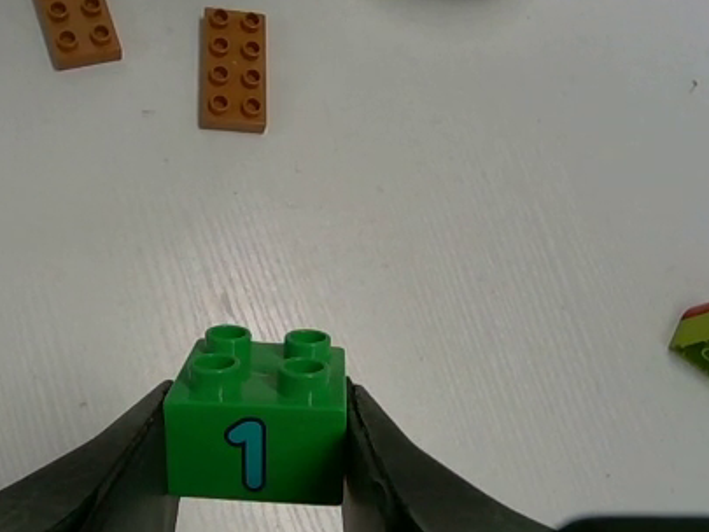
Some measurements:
**Question:** Tell me the distance from the viewpoint to pixel 121,298.
**Answer:** 30.4 cm.

**Question:** Tell me the distance from the viewpoint to pixel 170,273.
**Answer:** 31.5 cm.

**Question:** Tell me the distance from the viewpoint to pixel 687,270.
**Answer:** 40.5 cm.

**Question:** Tell me the distance from the viewpoint to pixel 41,326.
**Answer:** 29.0 cm.

**Question:** Tell me the distance from the viewpoint to pixel 20,492.
**Answer:** 8.2 cm.

**Question:** Tell me the distance from the viewpoint to pixel 305,455.
**Answer:** 11.8 cm.

